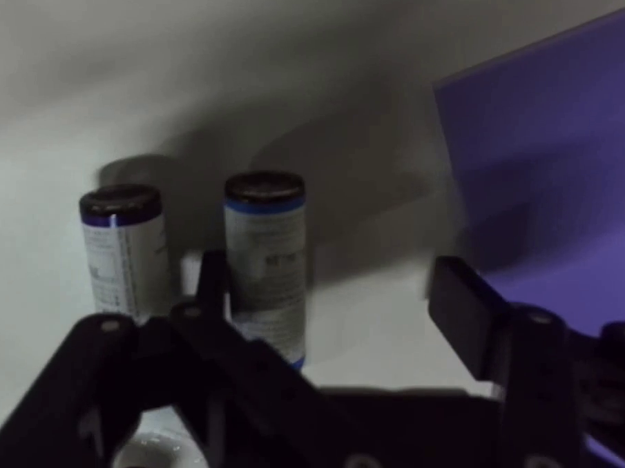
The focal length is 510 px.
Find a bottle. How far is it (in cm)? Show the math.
Location: (268, 268)
Edges: (230, 271), (306, 269)
Apparent span = √((306 - 230)² + (271 - 269)²) = 76 px
Actual span ≈ 2.2 cm
Depth = focal length × actual span / apparent span = 510 × 2.2 / 76 = 14.8 cm
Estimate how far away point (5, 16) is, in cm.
14.4
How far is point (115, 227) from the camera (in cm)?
14.3
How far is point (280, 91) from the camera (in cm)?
15.2
